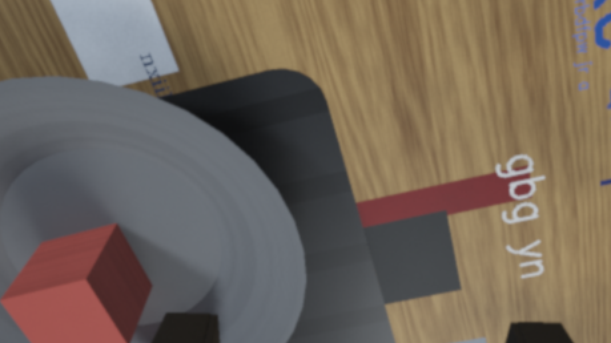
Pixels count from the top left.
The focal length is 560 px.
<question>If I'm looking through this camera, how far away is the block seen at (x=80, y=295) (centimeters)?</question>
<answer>From the viewpoint of this photo, the block seen at (x=80, y=295) is 18.9 cm away.</answer>
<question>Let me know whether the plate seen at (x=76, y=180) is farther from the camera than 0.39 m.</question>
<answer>no</answer>
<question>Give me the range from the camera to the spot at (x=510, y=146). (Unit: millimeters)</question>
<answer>In camera coordinates, the spot at (x=510, y=146) has a depth of 197 mm.</answer>
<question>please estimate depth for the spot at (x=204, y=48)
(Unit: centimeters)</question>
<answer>The spot at (x=204, y=48) is at a depth of 18.2 cm.</answer>
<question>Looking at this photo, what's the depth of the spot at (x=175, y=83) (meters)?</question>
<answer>The camera sees the spot at (x=175, y=83) at a depth of 0.189 m.</answer>
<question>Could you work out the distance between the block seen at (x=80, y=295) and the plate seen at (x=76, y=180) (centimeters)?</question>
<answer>The actual distance between the block seen at (x=80, y=295) and the plate seen at (x=76, y=180) is close to 4.1 cm.</answer>
